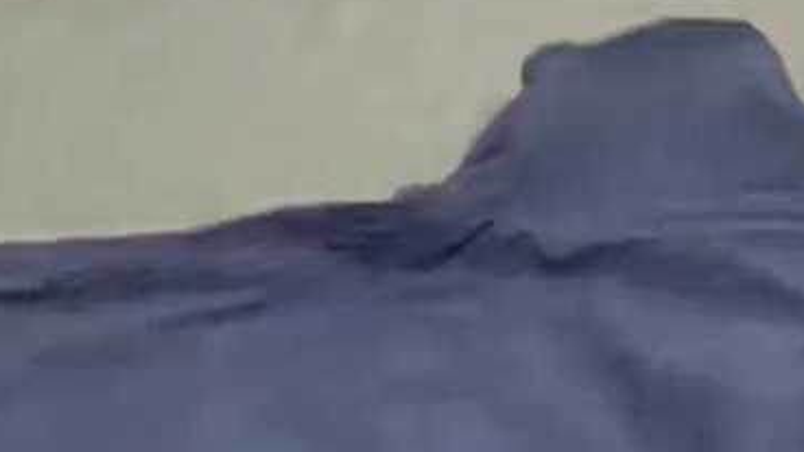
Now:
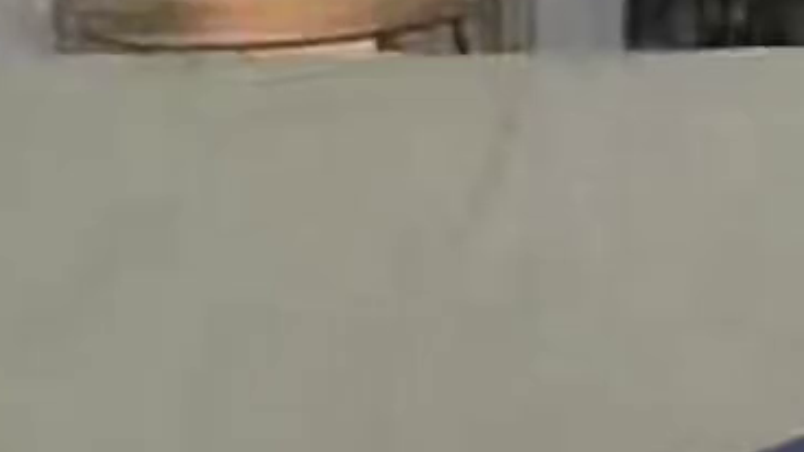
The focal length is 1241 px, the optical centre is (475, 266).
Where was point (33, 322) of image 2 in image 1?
out of view
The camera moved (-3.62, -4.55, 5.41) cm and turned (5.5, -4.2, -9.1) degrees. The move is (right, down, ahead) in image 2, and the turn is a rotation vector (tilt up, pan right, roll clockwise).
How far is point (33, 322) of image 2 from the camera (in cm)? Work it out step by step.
In image 1: out of view, so can't triangulate
Depth ≈ 62.2 cm
